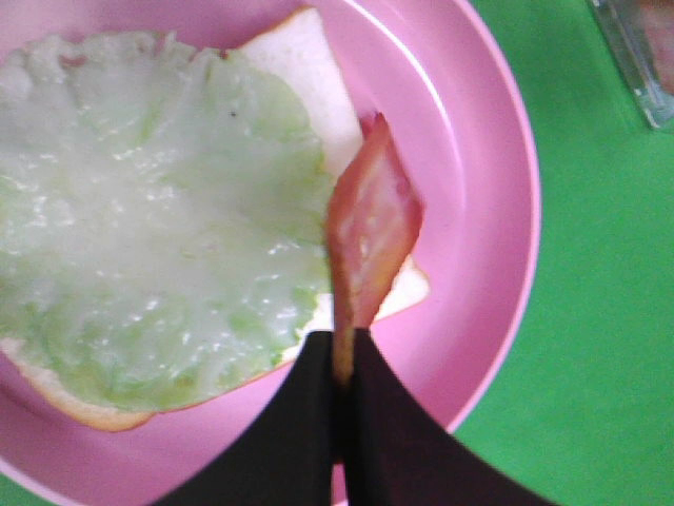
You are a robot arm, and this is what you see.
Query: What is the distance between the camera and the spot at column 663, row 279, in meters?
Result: 0.26 meters
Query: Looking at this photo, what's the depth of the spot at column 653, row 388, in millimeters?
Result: 267 millimeters
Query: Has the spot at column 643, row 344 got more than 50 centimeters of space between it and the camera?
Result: No
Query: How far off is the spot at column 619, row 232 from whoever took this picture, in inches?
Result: 10 inches
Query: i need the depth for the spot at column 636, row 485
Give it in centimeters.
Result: 27 centimeters
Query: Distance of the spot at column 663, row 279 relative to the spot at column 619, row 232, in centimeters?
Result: 4 centimeters
